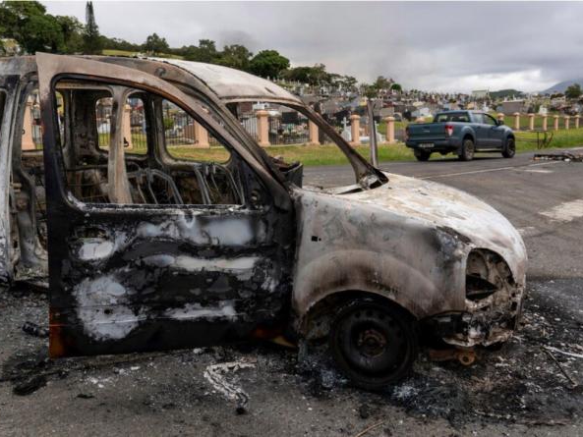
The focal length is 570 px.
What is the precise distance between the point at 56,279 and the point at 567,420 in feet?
9.60

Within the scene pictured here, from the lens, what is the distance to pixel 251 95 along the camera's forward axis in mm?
3848

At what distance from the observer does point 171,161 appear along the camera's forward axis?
5.31 m

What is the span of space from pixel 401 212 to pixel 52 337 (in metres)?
2.13

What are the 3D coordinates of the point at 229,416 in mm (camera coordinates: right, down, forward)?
(-334, 1070, 3059)

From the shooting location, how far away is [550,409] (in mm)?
3264

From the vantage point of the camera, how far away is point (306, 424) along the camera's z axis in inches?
118

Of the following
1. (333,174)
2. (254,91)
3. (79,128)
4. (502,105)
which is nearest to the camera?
(254,91)

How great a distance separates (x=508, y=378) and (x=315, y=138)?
619 inches

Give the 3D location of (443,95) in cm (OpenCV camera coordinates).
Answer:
(2082, -1682, 7869)

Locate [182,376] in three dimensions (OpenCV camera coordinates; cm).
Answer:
(-68, 98, 352)

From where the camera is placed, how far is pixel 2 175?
166 inches

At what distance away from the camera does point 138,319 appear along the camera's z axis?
3315mm

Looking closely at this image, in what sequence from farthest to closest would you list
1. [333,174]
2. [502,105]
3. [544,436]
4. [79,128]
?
[502,105]
[333,174]
[79,128]
[544,436]

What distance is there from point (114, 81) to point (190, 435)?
6.55 feet

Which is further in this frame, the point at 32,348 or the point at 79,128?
the point at 79,128

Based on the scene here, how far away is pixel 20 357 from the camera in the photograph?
12.4 feet

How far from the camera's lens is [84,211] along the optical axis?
3.18 meters

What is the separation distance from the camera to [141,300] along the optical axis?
10.8 ft

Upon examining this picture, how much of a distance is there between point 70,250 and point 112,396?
0.88 m

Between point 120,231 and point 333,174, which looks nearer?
point 120,231

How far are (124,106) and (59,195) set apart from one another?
131 centimetres

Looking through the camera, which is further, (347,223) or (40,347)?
(40,347)
